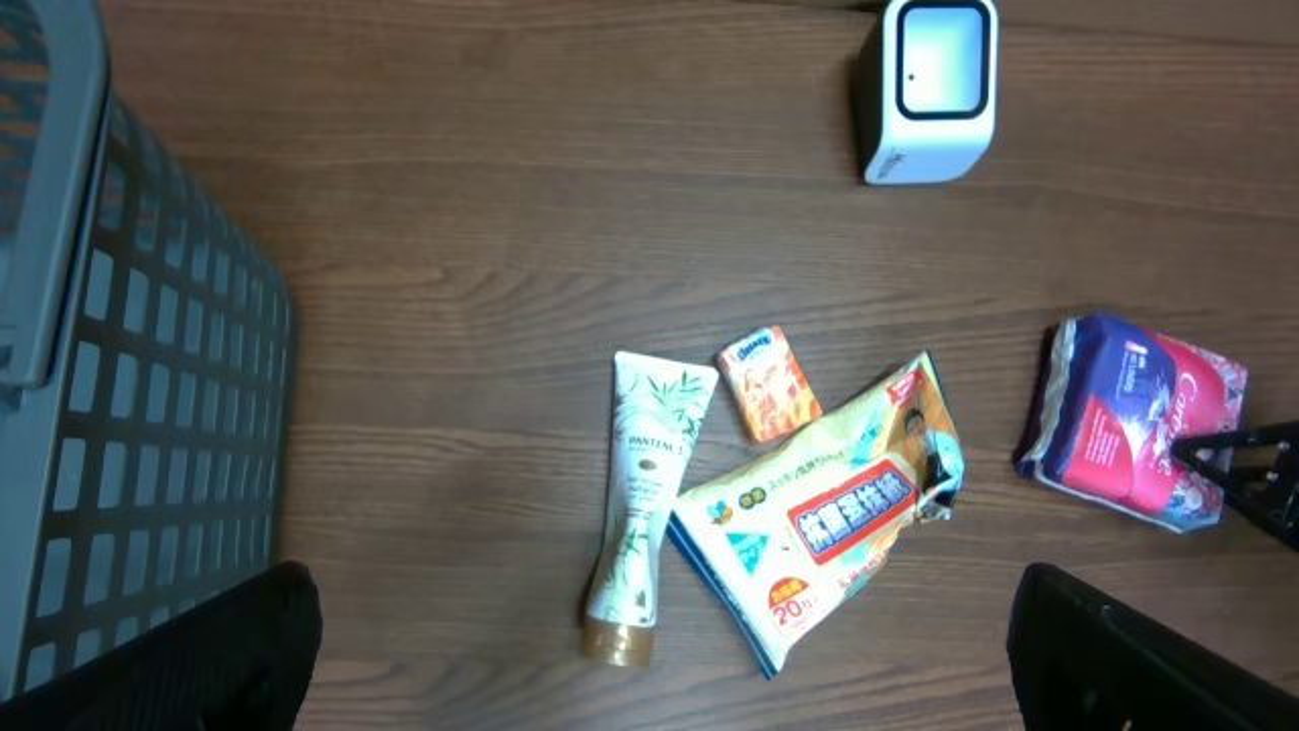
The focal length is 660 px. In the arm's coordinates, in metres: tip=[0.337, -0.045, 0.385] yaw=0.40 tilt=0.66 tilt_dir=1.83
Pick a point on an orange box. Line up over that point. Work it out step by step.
Orange box: at (760, 366)
Where the gripper would land: (591, 518)
Error right in the image ≈ 0.118 m
Error up in the image ≈ 0.111 m
Image right, in the arm's axes = (cos(yaw), sin(yaw)) = (cos(0.40), sin(0.40)) = (0.921, 0.389)
Image up, in the arm's axes = (-sin(yaw), cos(yaw)) = (-0.389, 0.921)
Move = error right * image right + error up * image up = 0.118 * (0.921, 0.389) + 0.111 * (-0.389, 0.921) = (0.065, 0.148) m
Target = tip + move = (0.337, -0.045) + (0.065, 0.148) = (0.402, 0.103) m
Length of the move = sqrt(0.065^2 + 0.148^2) = 0.162 m
Lined up before the move (within 0.02 m)? 0.162 >= 0.02, so no
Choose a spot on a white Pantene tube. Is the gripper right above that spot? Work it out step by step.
White Pantene tube: at (660, 386)
Where the gripper would land: (591, 518)
Error right in the image ≈ 0.047 m
Error up in the image ≈ 0.095 m
Image right, in the arm's axes = (cos(yaw), sin(yaw)) = (cos(0.40), sin(0.40)) = (0.921, 0.389)
Image up, in the arm's axes = (-sin(yaw), cos(yaw)) = (-0.389, 0.921)
Move = error right * image right + error up * image up = 0.047 * (0.921, 0.389) + 0.095 * (-0.389, 0.921) = (0.006, 0.106) m
Target = tip + move = (0.337, -0.045) + (0.006, 0.106) = (0.343, 0.061) m
Length of the move = sqrt(0.006^2 + 0.106^2) = 0.106 m
Lined up (within 0.02 m)? 0.106 >= 0.02, so no
